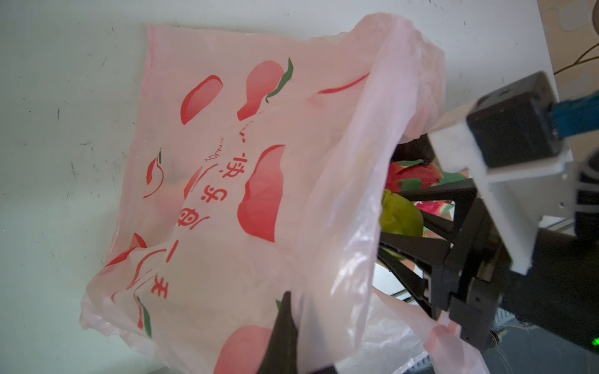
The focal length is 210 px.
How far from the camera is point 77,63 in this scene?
0.276 metres

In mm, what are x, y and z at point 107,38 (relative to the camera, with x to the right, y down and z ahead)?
(-255, -192, 287)

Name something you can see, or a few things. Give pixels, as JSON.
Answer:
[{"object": "pink plastic bag", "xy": [227, 194]}]

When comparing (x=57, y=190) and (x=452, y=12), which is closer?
(x=57, y=190)

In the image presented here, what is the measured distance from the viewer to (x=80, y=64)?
27.7cm

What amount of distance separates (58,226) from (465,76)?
73.5 cm

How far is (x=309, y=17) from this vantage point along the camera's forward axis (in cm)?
36.6

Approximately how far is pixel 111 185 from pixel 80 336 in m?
0.179

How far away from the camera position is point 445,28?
1.452 feet

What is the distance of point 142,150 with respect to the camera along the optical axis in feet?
0.892

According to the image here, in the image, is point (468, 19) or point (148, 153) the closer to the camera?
point (148, 153)

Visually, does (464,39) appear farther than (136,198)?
Yes

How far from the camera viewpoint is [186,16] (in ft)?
1.033

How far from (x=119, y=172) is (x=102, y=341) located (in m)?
0.202

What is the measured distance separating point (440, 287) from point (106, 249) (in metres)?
0.363

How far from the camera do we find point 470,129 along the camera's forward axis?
0.102 metres

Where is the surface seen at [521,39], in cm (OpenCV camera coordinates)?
(54.7, -33.4, 50.3)

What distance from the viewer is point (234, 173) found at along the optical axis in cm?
15.9
